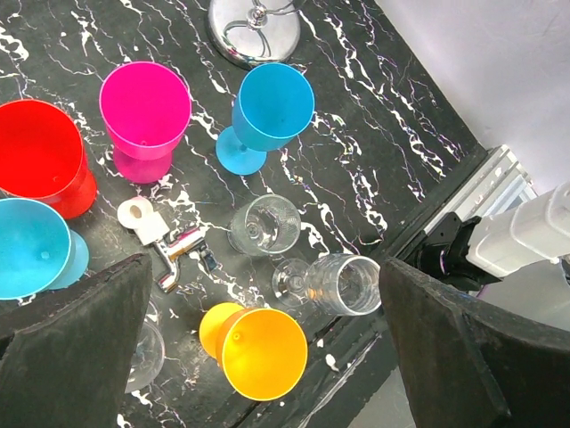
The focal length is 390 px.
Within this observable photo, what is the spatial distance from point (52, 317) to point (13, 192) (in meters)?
0.29

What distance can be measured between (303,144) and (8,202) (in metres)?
0.40

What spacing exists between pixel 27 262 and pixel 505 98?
2.419 ft

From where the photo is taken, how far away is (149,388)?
1.522 ft

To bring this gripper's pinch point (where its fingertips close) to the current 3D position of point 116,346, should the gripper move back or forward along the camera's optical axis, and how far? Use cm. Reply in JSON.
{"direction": "back", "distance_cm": 3.6}

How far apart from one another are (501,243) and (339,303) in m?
0.20

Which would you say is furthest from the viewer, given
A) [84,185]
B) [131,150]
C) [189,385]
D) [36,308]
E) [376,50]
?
[376,50]

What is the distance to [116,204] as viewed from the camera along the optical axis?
48.2 cm

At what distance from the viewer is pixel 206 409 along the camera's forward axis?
19.05 inches

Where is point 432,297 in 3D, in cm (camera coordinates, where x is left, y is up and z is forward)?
(-3.9, -2.2, 10.3)

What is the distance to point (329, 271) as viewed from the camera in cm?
39.7

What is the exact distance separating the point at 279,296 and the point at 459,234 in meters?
0.26

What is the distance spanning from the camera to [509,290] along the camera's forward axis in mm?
697

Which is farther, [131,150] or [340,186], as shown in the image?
[340,186]

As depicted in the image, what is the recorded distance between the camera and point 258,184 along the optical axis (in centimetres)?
55.7

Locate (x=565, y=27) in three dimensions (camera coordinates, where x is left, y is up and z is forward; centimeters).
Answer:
(-38.2, 25.5, 53.8)

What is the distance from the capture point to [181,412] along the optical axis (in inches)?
18.61

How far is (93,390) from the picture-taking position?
0.10 meters

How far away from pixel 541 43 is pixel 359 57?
26.2 centimetres

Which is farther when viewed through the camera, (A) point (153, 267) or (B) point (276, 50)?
(B) point (276, 50)

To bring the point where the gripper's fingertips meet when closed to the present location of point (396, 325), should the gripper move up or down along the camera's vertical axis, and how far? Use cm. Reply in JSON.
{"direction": "down", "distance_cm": 1.8}

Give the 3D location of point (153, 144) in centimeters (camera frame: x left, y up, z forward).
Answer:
(15.9, 8.4, 45.9)

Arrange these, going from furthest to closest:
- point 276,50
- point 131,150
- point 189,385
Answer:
point 276,50, point 189,385, point 131,150

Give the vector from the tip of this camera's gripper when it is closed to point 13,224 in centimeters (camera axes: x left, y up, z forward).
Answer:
(23.4, 1.0, 18.2)

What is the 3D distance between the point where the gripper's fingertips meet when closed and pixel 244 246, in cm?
33.7

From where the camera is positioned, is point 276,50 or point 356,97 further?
point 356,97

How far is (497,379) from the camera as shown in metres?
0.07
